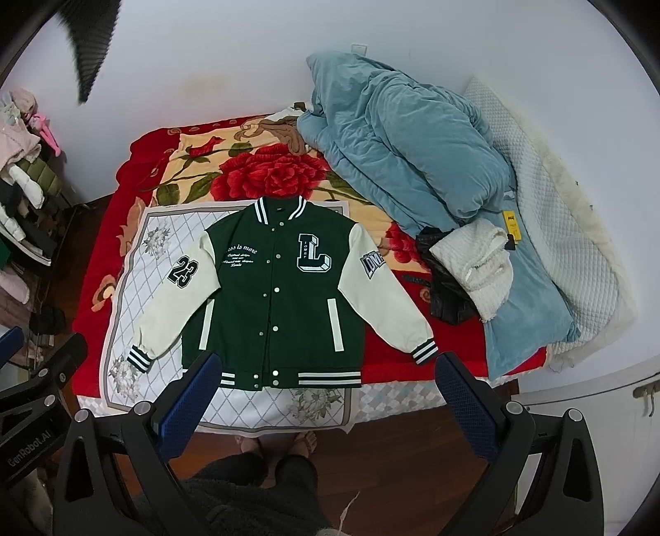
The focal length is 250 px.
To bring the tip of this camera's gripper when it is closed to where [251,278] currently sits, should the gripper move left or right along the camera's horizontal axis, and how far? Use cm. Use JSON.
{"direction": "left", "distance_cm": 22.7}

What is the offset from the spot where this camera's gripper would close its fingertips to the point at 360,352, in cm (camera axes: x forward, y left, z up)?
(51.4, -8.4, -15.2)

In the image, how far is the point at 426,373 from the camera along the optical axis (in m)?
0.621

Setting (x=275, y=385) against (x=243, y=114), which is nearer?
(x=275, y=385)

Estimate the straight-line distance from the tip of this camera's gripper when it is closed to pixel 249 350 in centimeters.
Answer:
55.5

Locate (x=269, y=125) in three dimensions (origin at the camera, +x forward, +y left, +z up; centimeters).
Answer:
(104.5, 28.4, 75.8)

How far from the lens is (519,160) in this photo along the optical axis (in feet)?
2.489

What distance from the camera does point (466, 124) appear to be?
24.07 inches

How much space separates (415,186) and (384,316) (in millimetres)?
436

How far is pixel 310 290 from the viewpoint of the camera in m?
0.720

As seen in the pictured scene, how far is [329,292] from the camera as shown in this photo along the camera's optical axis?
71.9 centimetres

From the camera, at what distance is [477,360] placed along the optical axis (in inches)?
25.98

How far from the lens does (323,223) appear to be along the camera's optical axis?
2.692 feet

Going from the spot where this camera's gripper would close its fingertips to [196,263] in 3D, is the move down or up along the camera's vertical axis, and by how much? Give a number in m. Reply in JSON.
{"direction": "up", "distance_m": 0.090}

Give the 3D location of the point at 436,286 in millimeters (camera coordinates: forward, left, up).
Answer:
(754, -345, -20)

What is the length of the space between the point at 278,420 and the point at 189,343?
1.052 ft

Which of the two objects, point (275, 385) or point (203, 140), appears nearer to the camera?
point (275, 385)

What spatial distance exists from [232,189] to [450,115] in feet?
2.718

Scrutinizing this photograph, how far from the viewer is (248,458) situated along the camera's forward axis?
680mm

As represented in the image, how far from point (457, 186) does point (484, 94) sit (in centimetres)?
81.8

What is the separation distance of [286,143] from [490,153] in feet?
2.757

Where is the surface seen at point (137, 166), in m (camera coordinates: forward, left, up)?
(0.886, 0.942, 0.563)

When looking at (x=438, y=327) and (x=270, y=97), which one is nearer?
(x=438, y=327)

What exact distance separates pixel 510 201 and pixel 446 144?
51.3 centimetres

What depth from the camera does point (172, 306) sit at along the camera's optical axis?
2.137ft
